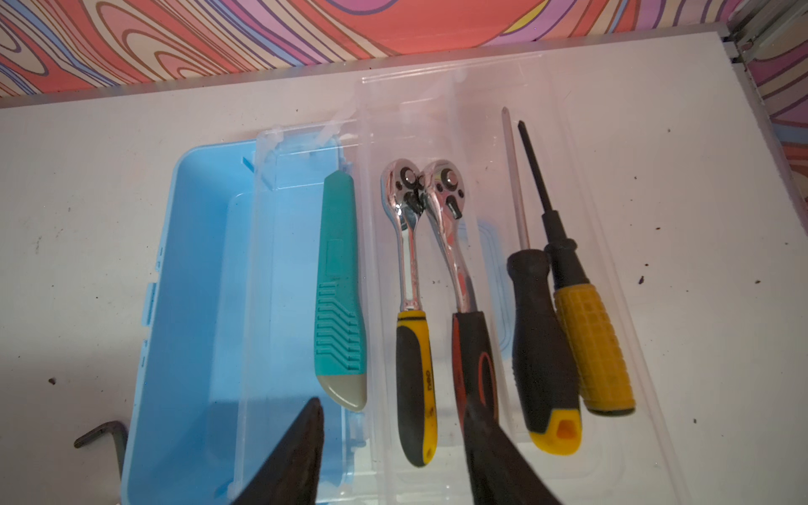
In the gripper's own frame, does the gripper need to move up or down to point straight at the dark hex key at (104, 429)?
The gripper should go down.
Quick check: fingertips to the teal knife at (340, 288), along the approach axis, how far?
Roughly 100 mm ahead of the tips.
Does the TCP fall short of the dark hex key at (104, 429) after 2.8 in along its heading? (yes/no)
Yes
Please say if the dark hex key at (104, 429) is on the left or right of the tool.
From what I can see, left.
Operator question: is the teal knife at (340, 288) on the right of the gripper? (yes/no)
No
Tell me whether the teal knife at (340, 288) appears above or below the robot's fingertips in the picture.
The teal knife at (340, 288) appears above the robot's fingertips in the picture.
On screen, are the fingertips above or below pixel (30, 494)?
The fingertips appear above pixel (30, 494) in the image.
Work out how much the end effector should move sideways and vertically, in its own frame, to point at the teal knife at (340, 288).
Shift 31 mm left and 20 mm down.
